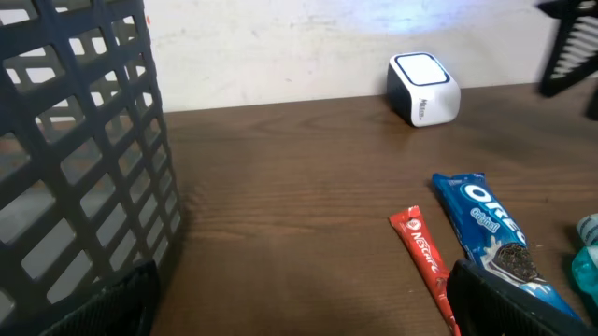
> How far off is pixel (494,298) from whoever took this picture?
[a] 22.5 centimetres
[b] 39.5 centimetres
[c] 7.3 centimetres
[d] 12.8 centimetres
c
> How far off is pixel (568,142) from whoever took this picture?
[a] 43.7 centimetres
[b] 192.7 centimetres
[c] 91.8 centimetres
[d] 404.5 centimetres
a
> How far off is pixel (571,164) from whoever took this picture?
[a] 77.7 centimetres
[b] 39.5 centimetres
b
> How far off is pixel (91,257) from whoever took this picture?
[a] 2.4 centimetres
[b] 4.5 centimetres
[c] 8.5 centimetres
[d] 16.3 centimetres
d
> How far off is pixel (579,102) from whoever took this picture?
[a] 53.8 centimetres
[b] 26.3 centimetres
a
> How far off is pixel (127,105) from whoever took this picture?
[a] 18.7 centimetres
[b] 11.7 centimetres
a
